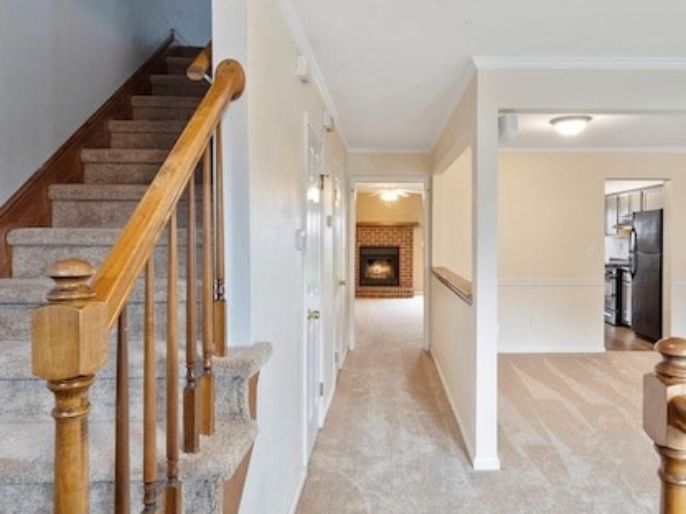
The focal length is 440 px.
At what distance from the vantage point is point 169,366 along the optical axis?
101 cm

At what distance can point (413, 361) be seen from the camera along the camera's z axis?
4.65m

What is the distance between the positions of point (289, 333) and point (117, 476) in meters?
1.26

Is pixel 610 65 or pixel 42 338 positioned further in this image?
pixel 610 65

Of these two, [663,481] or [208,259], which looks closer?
[663,481]

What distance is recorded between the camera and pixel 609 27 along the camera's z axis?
1.90 meters

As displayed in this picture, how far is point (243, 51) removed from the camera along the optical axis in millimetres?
1402

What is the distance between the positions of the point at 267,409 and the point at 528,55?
86.1 inches

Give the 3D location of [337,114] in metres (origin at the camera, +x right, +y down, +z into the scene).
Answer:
(-0.03, -1.18, 3.56)

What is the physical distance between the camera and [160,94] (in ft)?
9.46

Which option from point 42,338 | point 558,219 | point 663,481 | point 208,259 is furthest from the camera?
point 558,219

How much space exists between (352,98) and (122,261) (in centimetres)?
264

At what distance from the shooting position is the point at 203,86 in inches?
116

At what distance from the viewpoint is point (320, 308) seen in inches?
118

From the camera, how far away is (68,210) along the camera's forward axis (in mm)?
2023

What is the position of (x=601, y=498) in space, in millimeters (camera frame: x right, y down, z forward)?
(1302, 1207, 2137)

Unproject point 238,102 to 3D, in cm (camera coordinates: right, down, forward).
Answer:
(-32, -49, 139)

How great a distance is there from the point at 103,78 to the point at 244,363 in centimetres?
197

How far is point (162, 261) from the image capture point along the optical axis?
1.77 meters

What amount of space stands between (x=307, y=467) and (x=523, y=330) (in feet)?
10.7

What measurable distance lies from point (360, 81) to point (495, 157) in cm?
103

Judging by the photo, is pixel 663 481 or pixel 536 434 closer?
pixel 663 481

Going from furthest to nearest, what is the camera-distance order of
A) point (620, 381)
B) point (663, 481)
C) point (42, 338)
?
point (620, 381)
point (663, 481)
point (42, 338)
